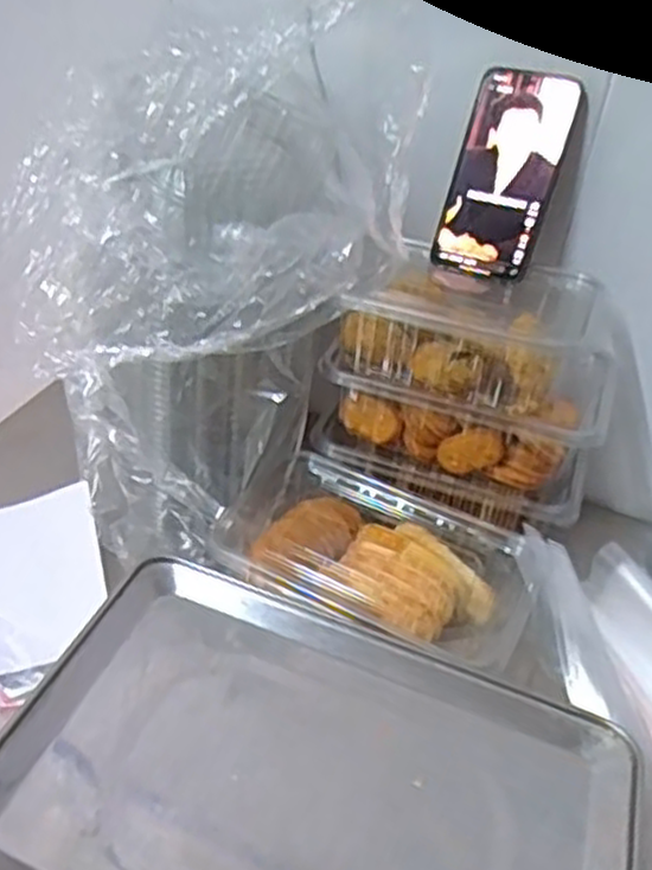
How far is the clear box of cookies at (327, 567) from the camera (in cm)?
68.4
